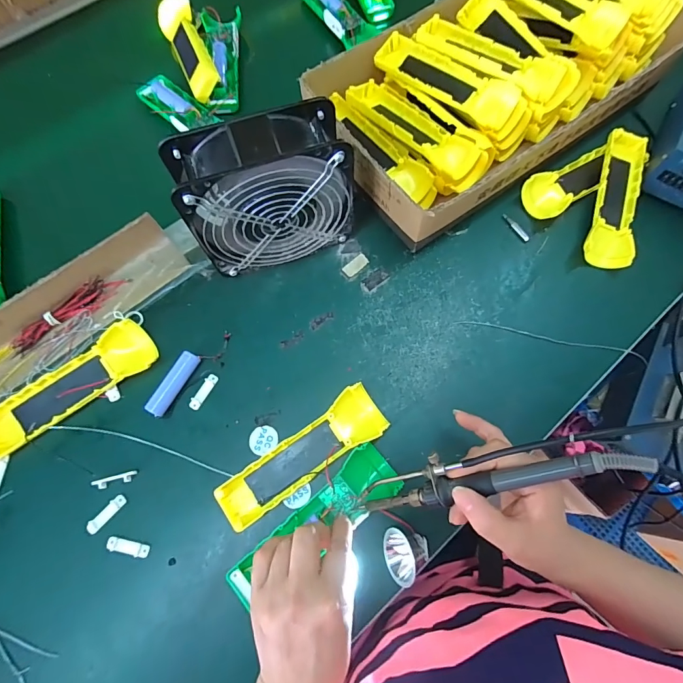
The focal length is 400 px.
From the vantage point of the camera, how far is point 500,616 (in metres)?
0.272

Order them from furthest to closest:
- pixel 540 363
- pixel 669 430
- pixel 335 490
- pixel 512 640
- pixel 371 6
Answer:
pixel 371 6 > pixel 669 430 > pixel 540 363 > pixel 335 490 > pixel 512 640

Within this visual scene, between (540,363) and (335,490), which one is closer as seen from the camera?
(335,490)

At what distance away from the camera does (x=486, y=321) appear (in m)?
0.425

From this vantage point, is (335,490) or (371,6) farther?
(371,6)

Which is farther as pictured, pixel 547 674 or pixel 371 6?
pixel 371 6

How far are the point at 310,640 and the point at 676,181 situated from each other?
0.567 metres

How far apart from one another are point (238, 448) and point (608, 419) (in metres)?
0.488

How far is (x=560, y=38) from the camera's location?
461 mm

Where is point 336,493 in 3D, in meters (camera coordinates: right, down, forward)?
(-0.003, 0.132, 0.354)

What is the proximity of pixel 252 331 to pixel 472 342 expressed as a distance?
23.3cm

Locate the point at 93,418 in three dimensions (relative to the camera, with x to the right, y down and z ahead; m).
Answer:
(-0.240, 0.074, 0.403)

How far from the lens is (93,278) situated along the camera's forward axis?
16.73 inches

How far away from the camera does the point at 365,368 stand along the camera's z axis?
0.413 m

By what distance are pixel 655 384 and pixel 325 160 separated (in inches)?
19.46

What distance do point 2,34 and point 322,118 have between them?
1.951ft

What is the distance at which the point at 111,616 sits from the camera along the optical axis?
359mm

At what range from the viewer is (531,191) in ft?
1.499

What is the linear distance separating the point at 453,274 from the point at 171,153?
297 millimetres

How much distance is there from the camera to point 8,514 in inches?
15.17

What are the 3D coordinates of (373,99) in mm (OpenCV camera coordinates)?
(38, -287, 467)

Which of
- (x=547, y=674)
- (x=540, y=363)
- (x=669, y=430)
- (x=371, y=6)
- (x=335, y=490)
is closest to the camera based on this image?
(x=547, y=674)

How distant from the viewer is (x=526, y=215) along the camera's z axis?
0.460 m
